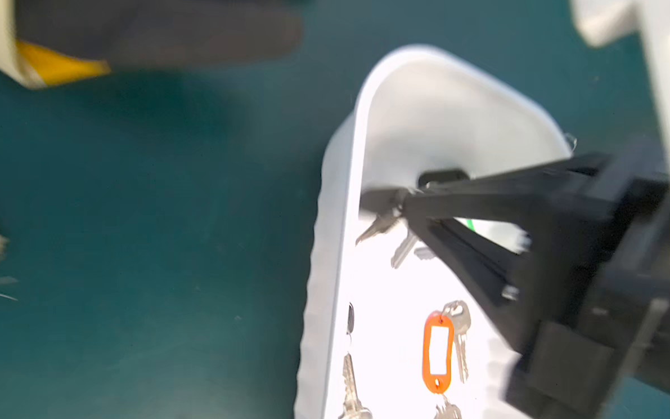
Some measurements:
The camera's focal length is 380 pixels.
Operator: For this image, is the keys at (354,406) less than 300 millimeters away from the camera?
Robot: Yes
Operator: From where the camera is, is the spot at pixel (547,315) the more distant one compared to the spot at pixel (15,8)?
Robot: No
Operator: what is distance of the storage box at (427,113) to the camera
Use millimeters. Leave out the unit.
Robot: 209
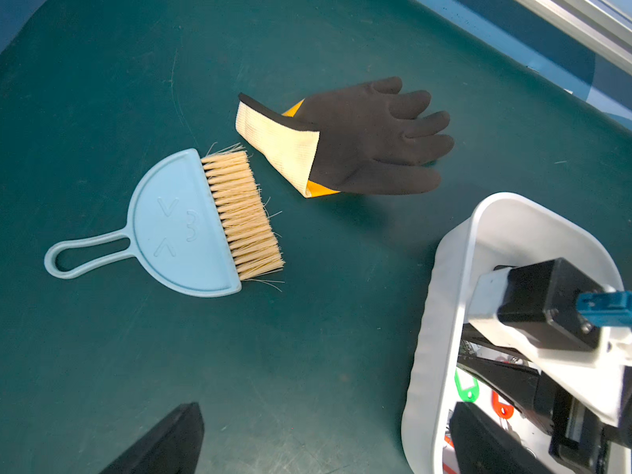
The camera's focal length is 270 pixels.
Operator: For this image, is the box at (428,328) less than 500 millimeters away from the camera?
Robot: Yes
Operator: From where the camera is, is the black glove at (370,139) the more distant one compared to the light-blue hand brush at (190,229)?
Robot: Yes
Operator: what is distance of the spot at pixel (595,390) to the camera
Use millimeters. Leave out the unit.
Robot: 121
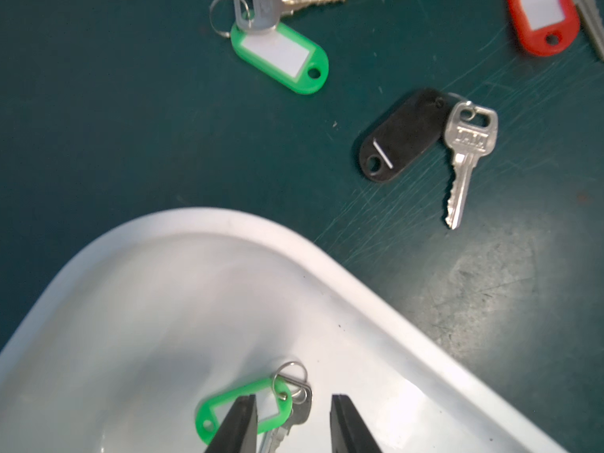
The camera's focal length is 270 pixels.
Operator: For this image, is the spot at pixel (502,273) less than 300 millimeters away from the camera?
Robot: Yes
Operator: what is distance of the spot at pixel (582,46) to the camera
Use millimeters. Leave out the unit.
Robot: 129
